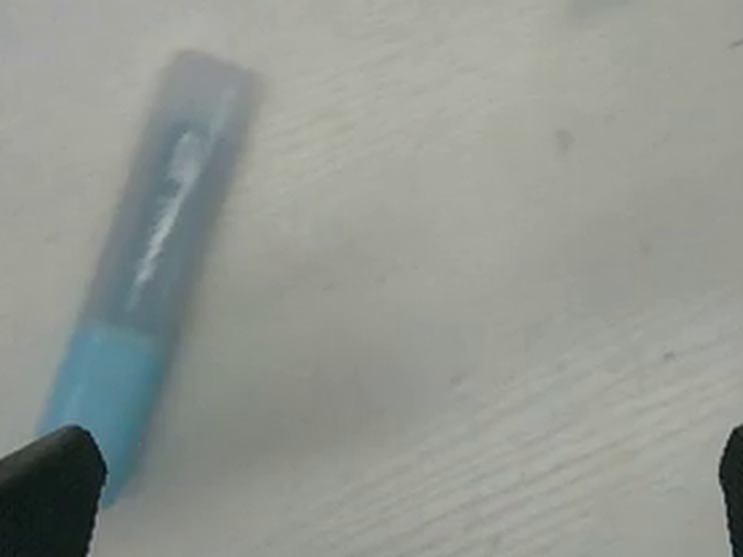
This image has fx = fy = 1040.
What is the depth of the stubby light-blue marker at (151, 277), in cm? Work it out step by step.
Actual size ≈ 2.1 cm
Endpoints: (103, 261), (186, 289)
Size in the image = √((186 - 103)² + (289 - 261)²) = 88 px
Distance = focal length × actual size / size in the image = 1040 × 2.1 / 88 = 24.8 cm
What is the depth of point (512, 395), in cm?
28.8
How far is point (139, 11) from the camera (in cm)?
26.6
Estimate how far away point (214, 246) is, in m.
0.272
